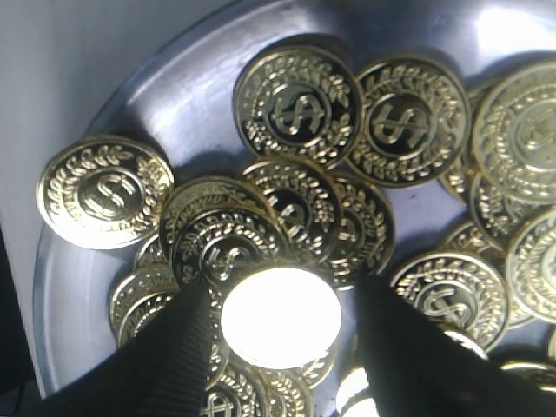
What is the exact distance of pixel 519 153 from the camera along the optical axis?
0.355ft

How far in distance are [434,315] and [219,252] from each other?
0.064m

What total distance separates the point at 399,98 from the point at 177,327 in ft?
0.254

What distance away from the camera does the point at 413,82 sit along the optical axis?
110 millimetres

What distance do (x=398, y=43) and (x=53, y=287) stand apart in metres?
0.117

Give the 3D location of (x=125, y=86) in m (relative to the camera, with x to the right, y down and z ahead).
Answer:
(-0.039, -0.027, 0.111)

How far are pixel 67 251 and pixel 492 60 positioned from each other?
125mm

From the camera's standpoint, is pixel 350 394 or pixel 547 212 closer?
pixel 547 212

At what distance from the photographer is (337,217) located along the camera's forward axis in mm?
120

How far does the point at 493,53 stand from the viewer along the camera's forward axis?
10.6 cm

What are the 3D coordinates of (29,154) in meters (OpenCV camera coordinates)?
(-0.076, -0.012, 0.132)

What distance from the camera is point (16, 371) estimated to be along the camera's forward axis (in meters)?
0.152

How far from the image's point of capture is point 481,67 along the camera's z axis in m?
0.107

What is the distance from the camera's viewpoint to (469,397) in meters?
0.064

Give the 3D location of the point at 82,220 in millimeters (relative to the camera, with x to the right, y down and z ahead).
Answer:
(-54, 8, 119)

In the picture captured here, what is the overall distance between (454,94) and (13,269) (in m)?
0.145

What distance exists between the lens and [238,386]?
133 mm

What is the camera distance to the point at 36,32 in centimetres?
12.3
